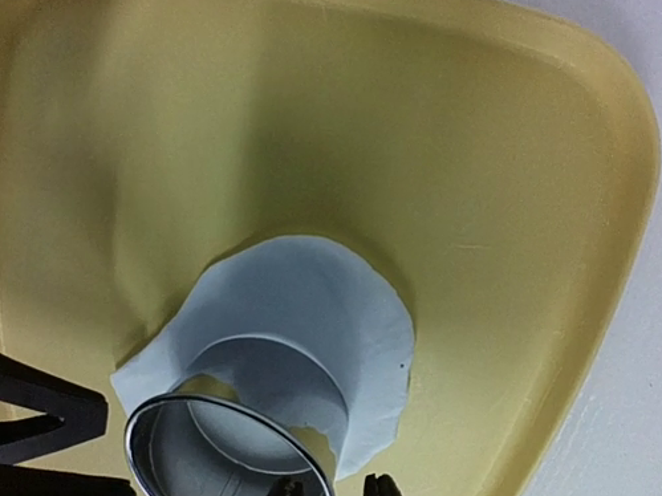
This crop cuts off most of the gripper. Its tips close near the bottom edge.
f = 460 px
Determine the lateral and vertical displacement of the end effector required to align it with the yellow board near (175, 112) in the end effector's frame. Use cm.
left by 5.0 cm, then up by 7.2 cm
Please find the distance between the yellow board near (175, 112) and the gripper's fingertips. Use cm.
11.2 cm
